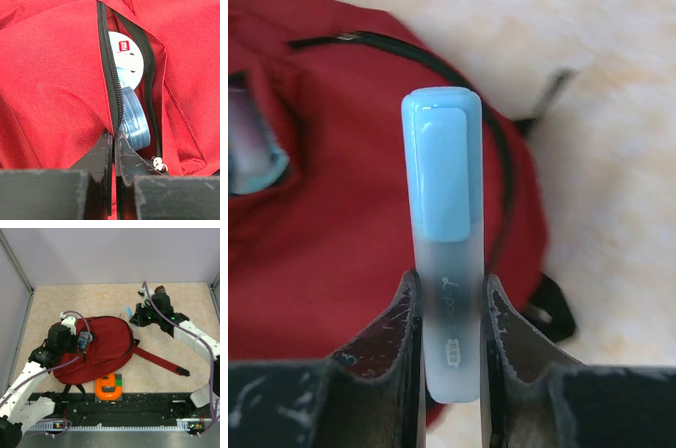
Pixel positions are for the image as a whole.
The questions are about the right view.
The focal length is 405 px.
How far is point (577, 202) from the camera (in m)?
0.312
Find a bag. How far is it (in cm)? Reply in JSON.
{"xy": [306, 224], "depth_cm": 29.4}
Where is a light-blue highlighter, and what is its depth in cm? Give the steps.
Location: (444, 233)
Endpoints: (413, 245), (482, 245)
Apparent size = 482 − 413 = 69 px
Physical size ≈ 2.2 cm
Depth = focal length × physical size / apparent size = 405 × 2.2 / 69 = 12.9 cm
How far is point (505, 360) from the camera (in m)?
0.075
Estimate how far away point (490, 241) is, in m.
0.229
